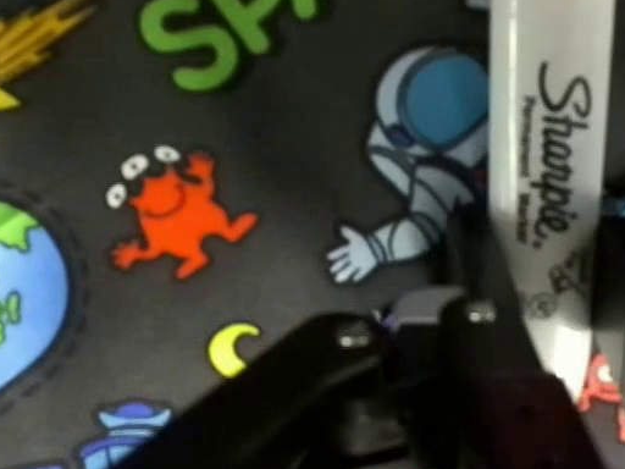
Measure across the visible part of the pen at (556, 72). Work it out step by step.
True span ≈ 2.1 cm
Opposite edges: (489, 69), (610, 75)
Span in pixels = √((610 − 489)² + (75 − 69)²) = 121 px
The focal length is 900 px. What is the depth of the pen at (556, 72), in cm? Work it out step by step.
Depth = focal length × true span ÷ span in pixels = 900 × 2.1 ÷ 121 = 15.6 cm
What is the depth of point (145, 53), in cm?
16.1
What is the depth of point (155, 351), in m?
0.18
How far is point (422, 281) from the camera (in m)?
0.18
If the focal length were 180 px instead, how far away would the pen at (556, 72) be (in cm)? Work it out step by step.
Depth = focal length × true span ÷ span in pixels = 180 × 2.1 ÷ 121 = 3.1 cm
